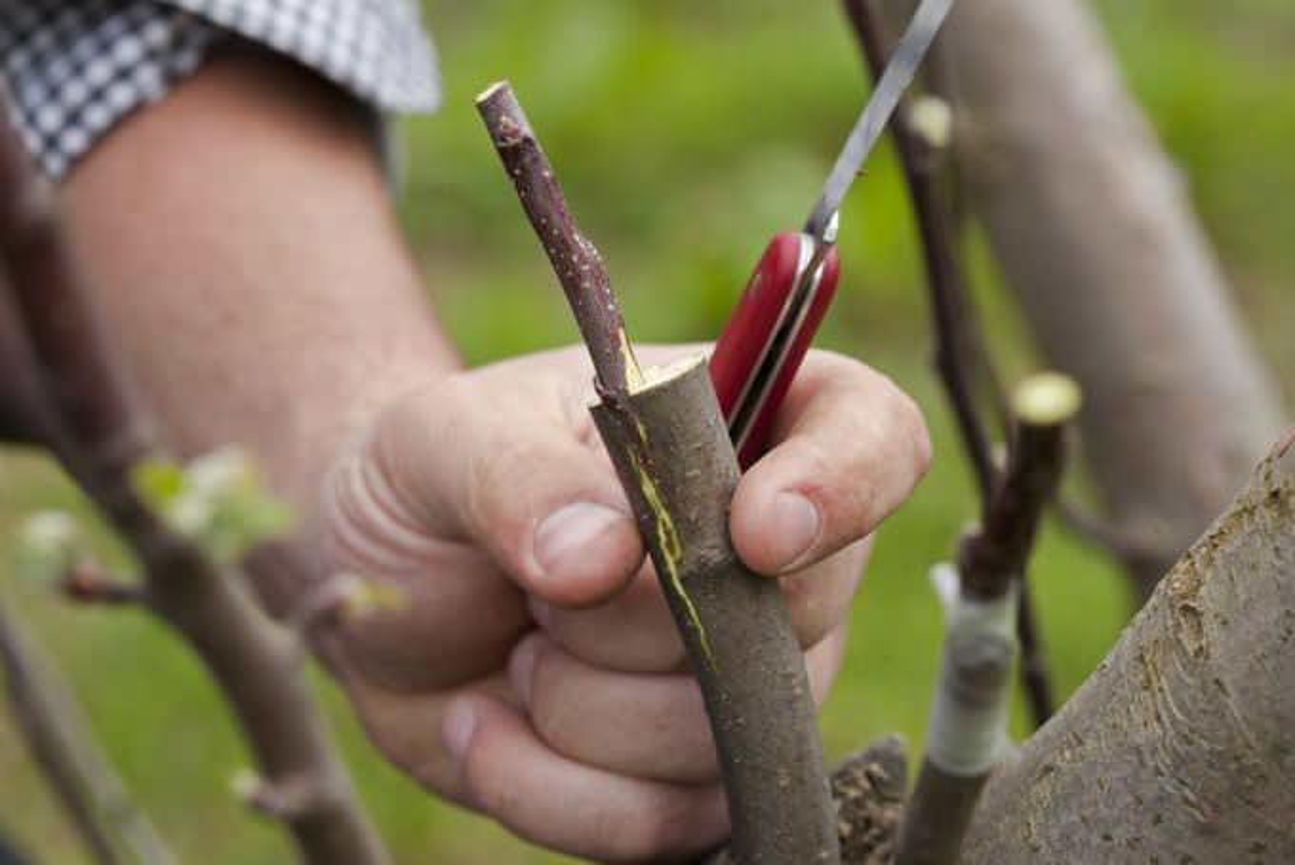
Judging from the image, the thin twig at (560,239) is about 6 cm long.
In real life, the white grafting tape at (966,719) is about 4 cm long.
In camera coordinates, the thin twig at (560,239) has a depth of 49 cm.
